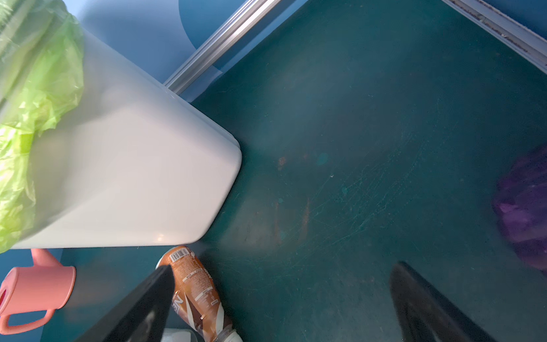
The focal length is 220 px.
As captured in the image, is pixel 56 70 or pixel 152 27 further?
pixel 152 27

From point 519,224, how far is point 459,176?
0.07m

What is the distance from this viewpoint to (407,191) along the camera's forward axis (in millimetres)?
248

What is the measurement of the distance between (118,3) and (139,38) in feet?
0.20

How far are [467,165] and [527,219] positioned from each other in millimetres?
75

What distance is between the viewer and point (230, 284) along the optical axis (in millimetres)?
344

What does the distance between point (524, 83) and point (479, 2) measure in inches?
5.89

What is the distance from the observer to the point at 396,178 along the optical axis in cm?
25.6

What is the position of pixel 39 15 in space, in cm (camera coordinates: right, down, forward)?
(-17.7, -11.0, 15.8)

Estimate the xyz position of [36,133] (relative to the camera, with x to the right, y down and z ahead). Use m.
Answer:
(-0.190, -0.028, 0.176)

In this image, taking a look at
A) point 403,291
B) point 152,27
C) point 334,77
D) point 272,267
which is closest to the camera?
point 403,291

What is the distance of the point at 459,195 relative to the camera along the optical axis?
22.1 centimetres

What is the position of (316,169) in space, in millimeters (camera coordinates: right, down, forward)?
(61, -3, 316)

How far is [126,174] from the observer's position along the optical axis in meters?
0.25

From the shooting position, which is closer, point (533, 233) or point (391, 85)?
point (533, 233)

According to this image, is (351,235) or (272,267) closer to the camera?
(351,235)

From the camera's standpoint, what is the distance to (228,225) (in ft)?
1.24

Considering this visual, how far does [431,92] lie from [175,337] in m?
0.45

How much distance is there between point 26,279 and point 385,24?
0.91 meters

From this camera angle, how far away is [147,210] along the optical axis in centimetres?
28.8

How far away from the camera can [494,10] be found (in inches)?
10.47

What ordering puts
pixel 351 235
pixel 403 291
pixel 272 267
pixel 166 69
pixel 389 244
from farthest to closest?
pixel 166 69 > pixel 272 267 > pixel 351 235 > pixel 389 244 > pixel 403 291

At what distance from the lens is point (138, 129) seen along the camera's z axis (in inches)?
9.27
